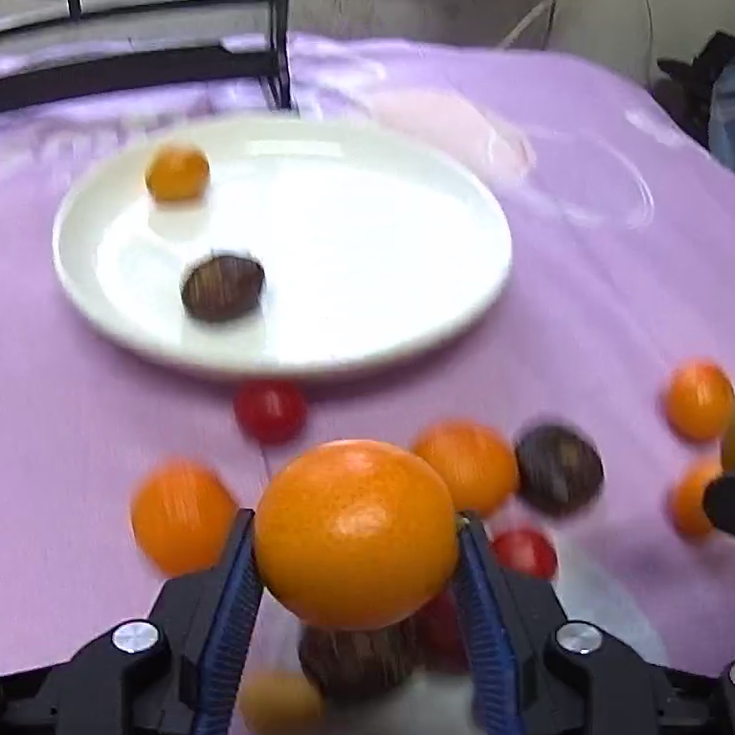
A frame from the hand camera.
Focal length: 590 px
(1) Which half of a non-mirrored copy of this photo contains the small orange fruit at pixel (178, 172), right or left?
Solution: left
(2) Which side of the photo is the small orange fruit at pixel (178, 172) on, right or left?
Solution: left
